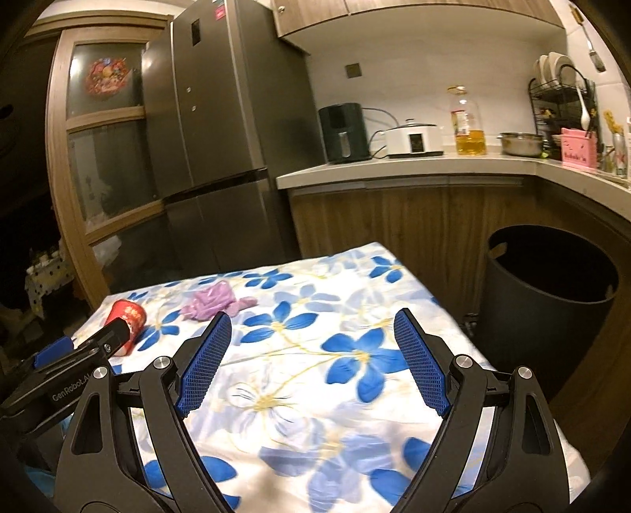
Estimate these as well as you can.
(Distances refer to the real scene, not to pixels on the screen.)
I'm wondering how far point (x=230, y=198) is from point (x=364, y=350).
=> Around 82.7 cm, point to point.
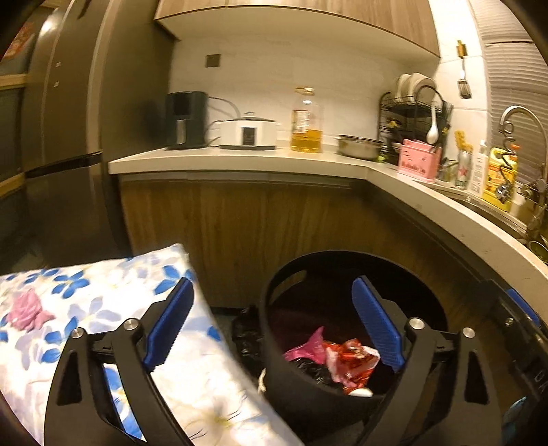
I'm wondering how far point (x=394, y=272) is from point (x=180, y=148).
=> Around 98.7 cm, point to point.
